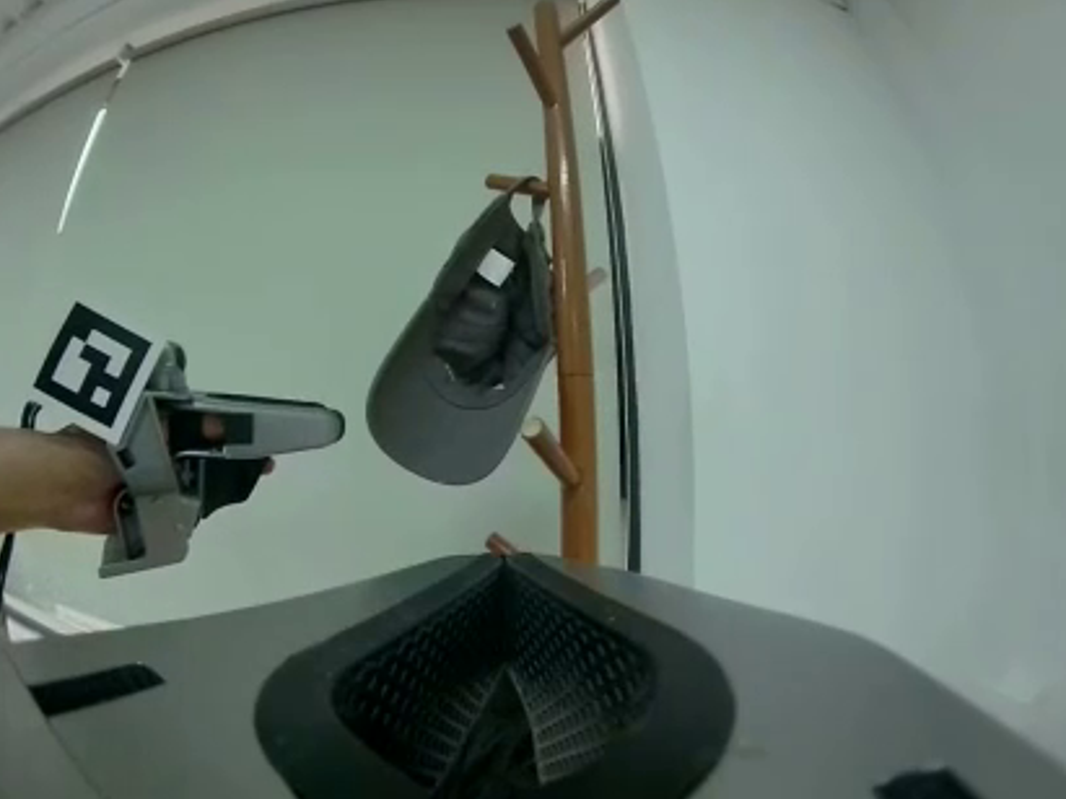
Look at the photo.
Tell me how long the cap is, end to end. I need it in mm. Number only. 240
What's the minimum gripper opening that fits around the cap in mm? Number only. 126
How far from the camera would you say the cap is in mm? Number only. 354
